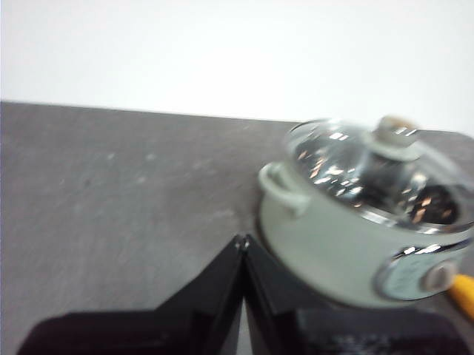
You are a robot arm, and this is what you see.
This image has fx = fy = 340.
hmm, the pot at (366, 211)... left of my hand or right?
right
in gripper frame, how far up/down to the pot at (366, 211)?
72 millimetres down
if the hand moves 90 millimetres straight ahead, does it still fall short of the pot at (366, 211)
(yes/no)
yes
